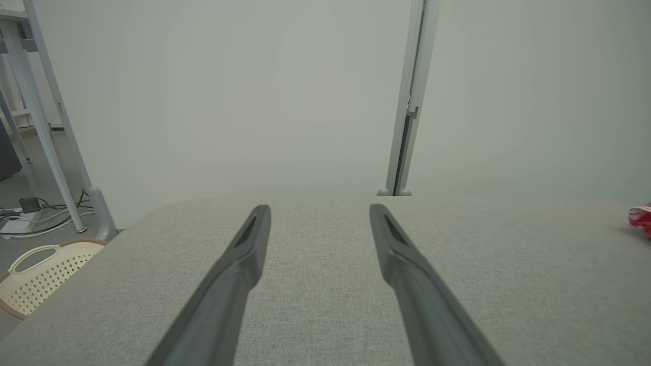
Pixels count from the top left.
**Question:** Where along the depth axis is point (450, 253), counting from the camera in millimeters? Roughly is fine. Number only.
**Answer:** 320

**Question:** what depth is point (370, 165) at
(Unit: millimeters) Roughly is fine. Number only.
**Answer:** 804

**Question:** From the camera, how far is point (515, 17) in millimeters? Roughly is fine. Number only.
**Answer:** 629

**Question:** how far away is point (596, 307) from the camera in this shot
(Unit: millimeters) Roughly is fine. Number only.
**Answer:** 246

**Question:** Is point (560, 242) farther from the camera than point (377, 339)? Write 1 for yes and 0 for no.
**Answer:** 1

**Question:** Tell me the distance between point (450, 253) and point (299, 84). (Unit: millimeters) Roughly is fine. Number only.
**Answer:** 582

